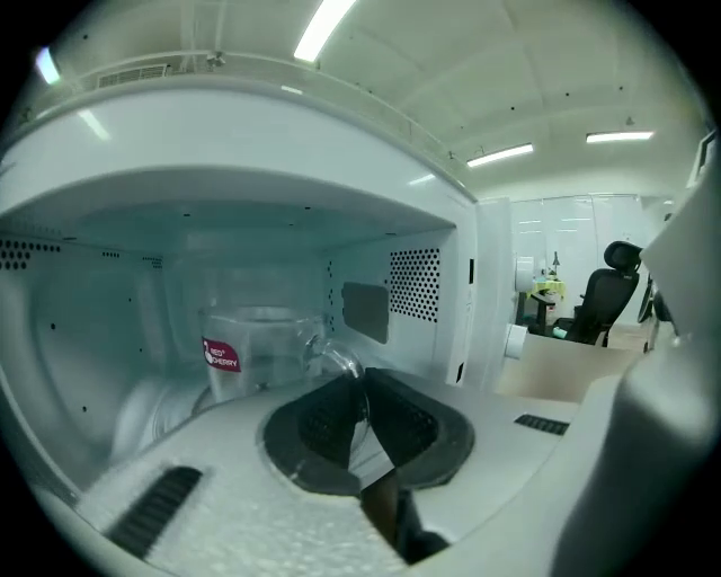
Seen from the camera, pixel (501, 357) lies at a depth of 0.145 m.
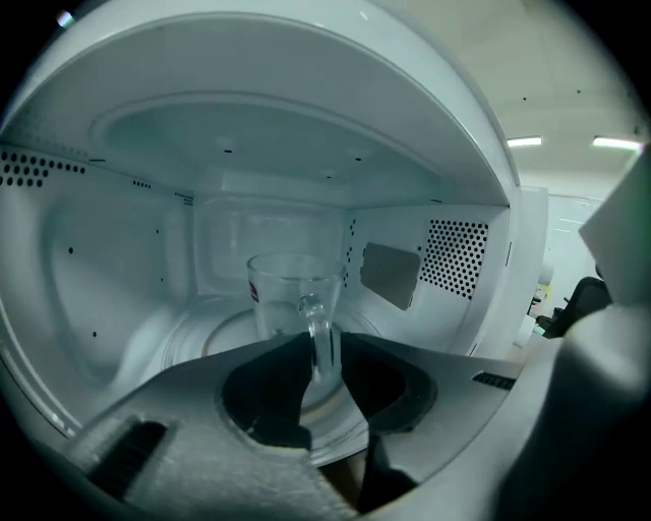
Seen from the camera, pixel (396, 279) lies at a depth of 0.190 m.
